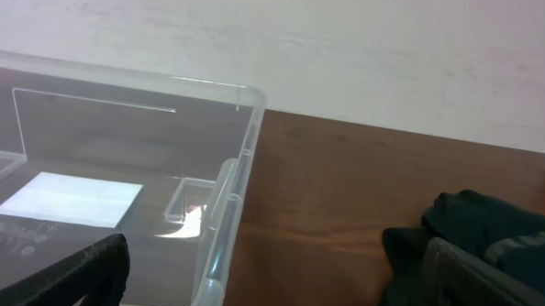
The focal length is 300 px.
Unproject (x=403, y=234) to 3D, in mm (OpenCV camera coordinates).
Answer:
(141, 88, 318)

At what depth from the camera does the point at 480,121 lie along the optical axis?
0.593 meters

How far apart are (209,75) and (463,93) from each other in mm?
496

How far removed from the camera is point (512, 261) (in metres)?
0.235

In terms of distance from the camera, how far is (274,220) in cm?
35.0

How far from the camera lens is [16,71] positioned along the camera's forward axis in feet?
1.097

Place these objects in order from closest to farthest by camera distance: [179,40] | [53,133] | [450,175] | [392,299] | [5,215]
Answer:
[392,299] → [5,215] → [53,133] → [450,175] → [179,40]

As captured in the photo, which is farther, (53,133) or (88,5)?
(88,5)

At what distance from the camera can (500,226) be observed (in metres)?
0.270

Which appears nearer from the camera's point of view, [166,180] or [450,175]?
[166,180]

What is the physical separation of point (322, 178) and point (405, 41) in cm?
30.4

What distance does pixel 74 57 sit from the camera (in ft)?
1.940

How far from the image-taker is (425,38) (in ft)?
1.722

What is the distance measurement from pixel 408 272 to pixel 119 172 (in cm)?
34.2

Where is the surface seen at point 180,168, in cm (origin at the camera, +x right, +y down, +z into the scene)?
(-11.4, 1.9, 37.2)

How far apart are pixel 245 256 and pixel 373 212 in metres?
0.182

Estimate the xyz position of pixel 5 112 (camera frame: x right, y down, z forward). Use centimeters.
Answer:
(-31.6, -4.8, 35.3)

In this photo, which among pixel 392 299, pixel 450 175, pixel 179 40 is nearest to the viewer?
pixel 392 299

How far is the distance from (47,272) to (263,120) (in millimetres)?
521

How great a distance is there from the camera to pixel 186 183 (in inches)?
14.45

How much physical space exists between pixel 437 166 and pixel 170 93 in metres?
0.447

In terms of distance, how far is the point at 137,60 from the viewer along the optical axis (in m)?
0.582

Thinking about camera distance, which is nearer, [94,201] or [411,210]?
[94,201]
